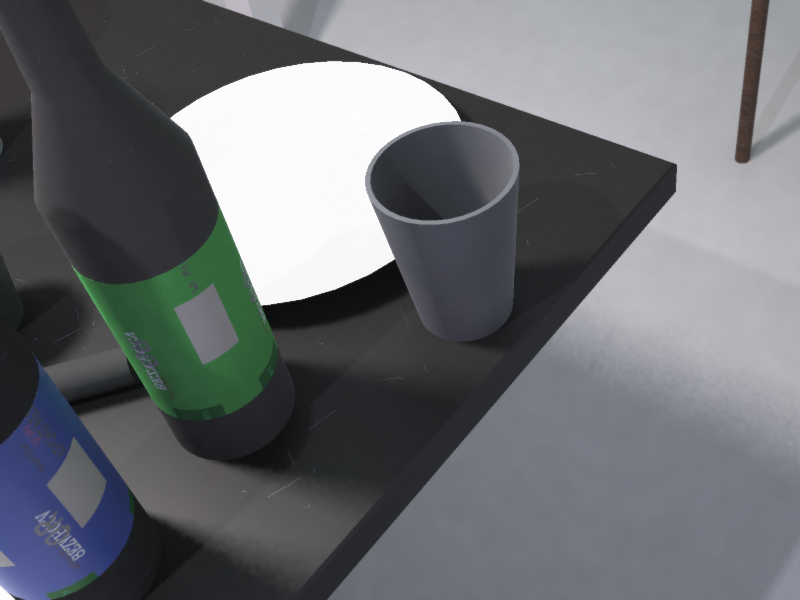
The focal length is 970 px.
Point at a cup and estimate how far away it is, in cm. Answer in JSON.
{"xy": [457, 251], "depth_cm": 51.3}
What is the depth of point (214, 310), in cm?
47.8
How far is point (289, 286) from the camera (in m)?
0.617
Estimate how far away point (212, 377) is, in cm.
50.3
